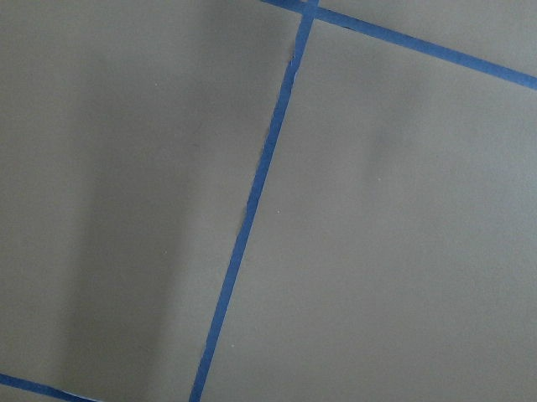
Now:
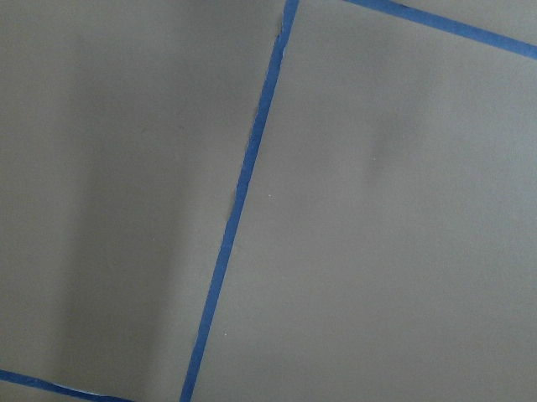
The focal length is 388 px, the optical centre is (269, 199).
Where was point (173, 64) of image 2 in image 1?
[189, 86]
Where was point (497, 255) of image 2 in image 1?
[496, 274]
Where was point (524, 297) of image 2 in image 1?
[521, 315]
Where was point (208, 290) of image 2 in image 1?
[216, 302]
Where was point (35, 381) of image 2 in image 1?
[44, 389]
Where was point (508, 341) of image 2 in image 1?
[505, 357]
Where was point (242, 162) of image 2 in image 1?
[252, 180]
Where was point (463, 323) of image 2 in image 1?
[462, 339]
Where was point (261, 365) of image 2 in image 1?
[266, 377]
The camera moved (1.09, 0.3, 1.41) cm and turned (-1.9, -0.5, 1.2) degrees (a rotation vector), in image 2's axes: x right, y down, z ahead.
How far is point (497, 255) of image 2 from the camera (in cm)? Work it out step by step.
In image 1: (496, 274)
Lens distortion: small
With the camera's turn undone = (496, 274) rotated by (1.9, 0.5, -1.2) degrees = (501, 256)
Shift in x = 501 - 497 = 4 px, too small to triangulate
Depth by eye ≈ 34.6 cm
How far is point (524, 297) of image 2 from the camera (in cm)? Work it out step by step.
In image 1: (521, 315)
Lens distortion: small
With the camera's turn undone = (521, 315) rotated by (1.9, 0.5, -1.2) degrees = (526, 296)
Shift in x = 526 - 524 = 2 px, too small to triangulate
Depth by eye ≈ 35.2 cm
